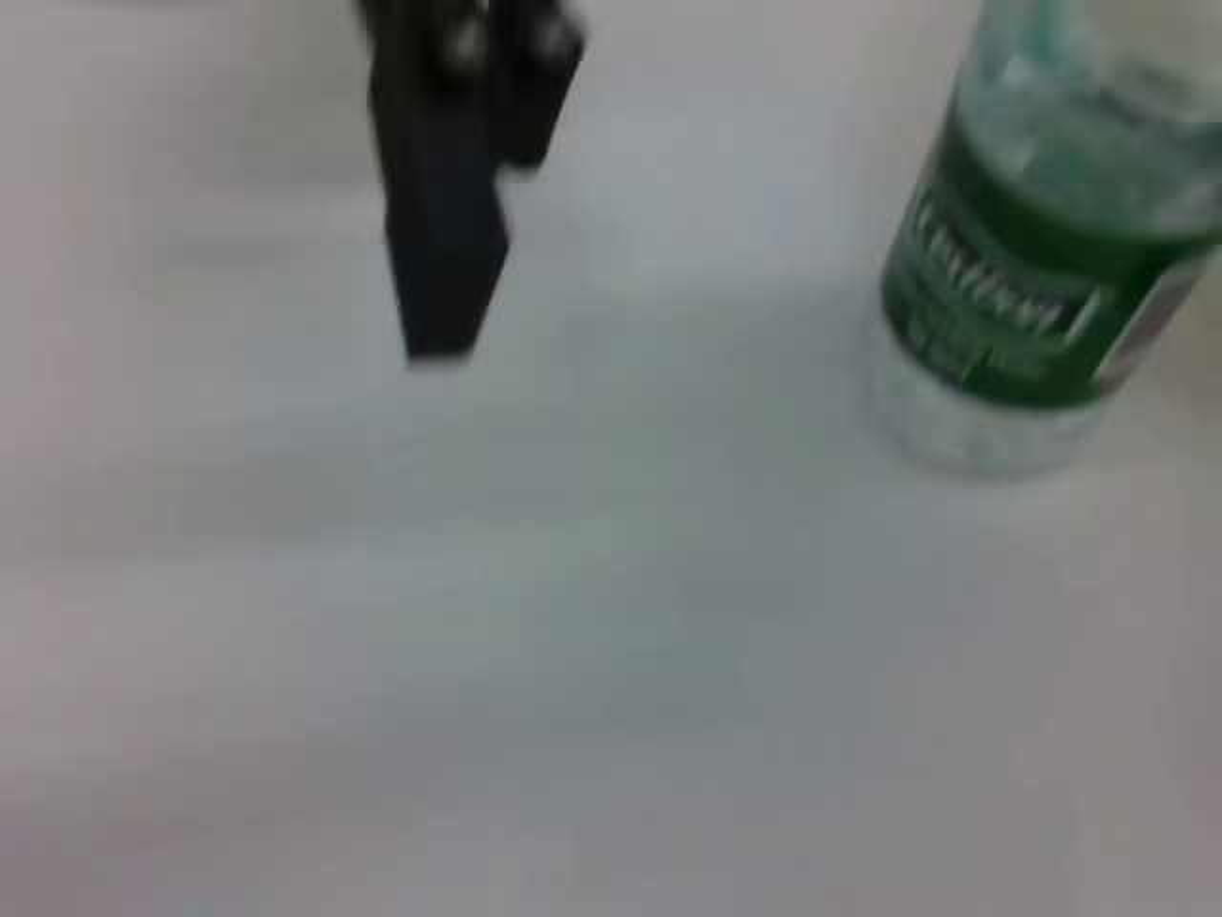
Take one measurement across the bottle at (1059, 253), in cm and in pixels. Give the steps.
True size ≈ 5.6 cm
Endpoints: (911, 197), (1182, 300)
Apparent size = √((1182 − 911)² + (300 − 197)²) = 290 px
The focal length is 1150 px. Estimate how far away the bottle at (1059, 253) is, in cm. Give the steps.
Depth = focal length × true size / apparent size = 1150 × 5.6 / 290 = 22.2 cm
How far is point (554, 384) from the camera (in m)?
0.28
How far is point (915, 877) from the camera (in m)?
0.22
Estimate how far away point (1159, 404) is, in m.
0.28
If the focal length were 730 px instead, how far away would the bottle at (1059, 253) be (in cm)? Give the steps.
Depth = focal length × true size / apparent size = 730 × 5.6 / 290 = 14.1 cm
